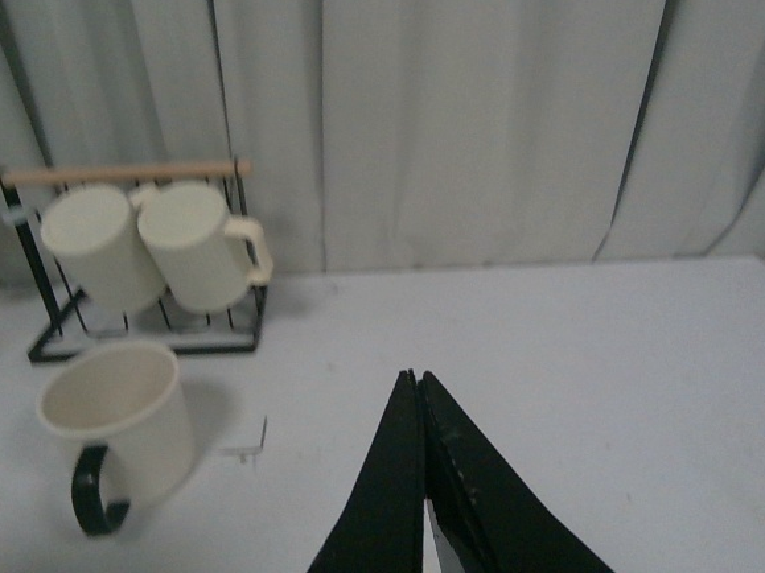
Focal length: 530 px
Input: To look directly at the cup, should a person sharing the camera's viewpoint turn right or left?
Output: left
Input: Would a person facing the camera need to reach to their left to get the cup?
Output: no
